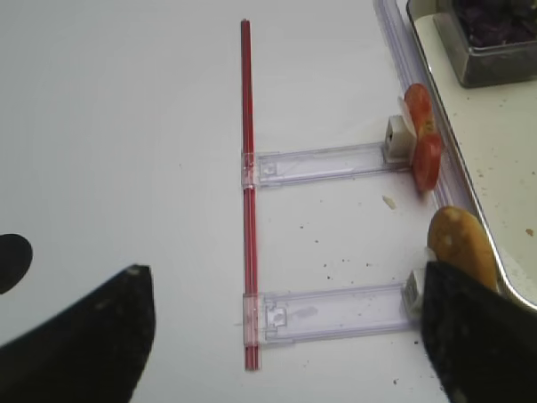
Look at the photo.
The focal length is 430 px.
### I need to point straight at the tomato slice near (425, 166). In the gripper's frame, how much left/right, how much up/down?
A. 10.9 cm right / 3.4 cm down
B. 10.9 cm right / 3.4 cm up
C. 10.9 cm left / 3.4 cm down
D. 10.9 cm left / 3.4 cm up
A

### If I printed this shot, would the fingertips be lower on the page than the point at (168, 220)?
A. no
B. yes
B

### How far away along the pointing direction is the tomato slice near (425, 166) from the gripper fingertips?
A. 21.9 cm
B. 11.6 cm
A

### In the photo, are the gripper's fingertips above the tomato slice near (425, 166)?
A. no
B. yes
A

